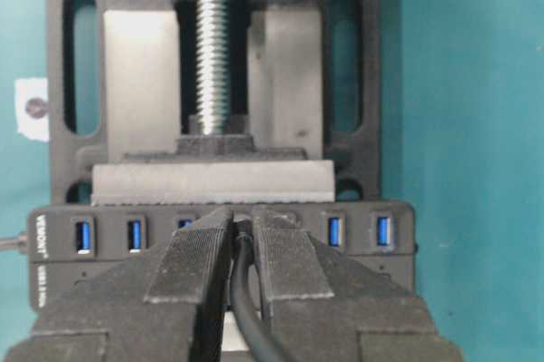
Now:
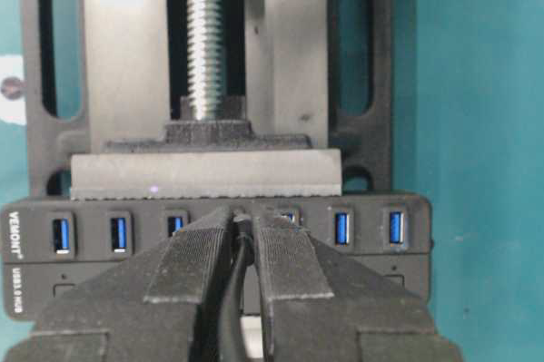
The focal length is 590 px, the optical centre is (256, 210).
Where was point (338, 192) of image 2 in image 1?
[331, 199]
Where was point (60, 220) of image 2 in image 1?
[82, 223]
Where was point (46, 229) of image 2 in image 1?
[70, 231]
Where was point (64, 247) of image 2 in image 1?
[85, 247]
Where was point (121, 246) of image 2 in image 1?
[136, 246]
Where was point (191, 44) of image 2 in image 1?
[200, 68]
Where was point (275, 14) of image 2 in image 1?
[275, 42]
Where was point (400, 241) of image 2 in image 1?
[386, 243]
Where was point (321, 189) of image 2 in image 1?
[316, 196]
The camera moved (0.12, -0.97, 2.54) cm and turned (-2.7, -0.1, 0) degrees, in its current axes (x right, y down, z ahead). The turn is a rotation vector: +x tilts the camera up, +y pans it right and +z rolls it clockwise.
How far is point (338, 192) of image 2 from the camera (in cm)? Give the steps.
In image 1: (331, 199)
Lens distortion: small
Without the rotation = (331, 199) rotated by (2.7, 0.1, 0) degrees = (332, 171)
Shift in y = 171 − 192 = -21 px
Pixels from centre = 171 − 210 = -39 px
Depth = (focal length × move down − pixels from centre × move ahead) ÷ shift = (590 × (-0.97) − (-39) × 2.54) ÷ (-21) = (-572.3 − (-99.06)) ÷ (-21) = -473.24 ÷ (-21) = 22.5 cm
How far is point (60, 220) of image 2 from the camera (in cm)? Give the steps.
In image 1: (82, 223)
Lens distortion: small
Without the rotation = (82, 223) rotated by (2.7, 0.1, 0) degrees = (83, 195)
Shift in y = 195 − 220 = -25 px
Pixels from centre = 195 − 210 = -15 px
Depth = (focal length × move down − pixels from centre × move ahead) ÷ shift = (590 × (-0.97) − (-15) × 2.54) ÷ (-25) = (-572.3 − (-38.1)) ÷ (-25) = -534.2 ÷ (-25) = 21.4 cm
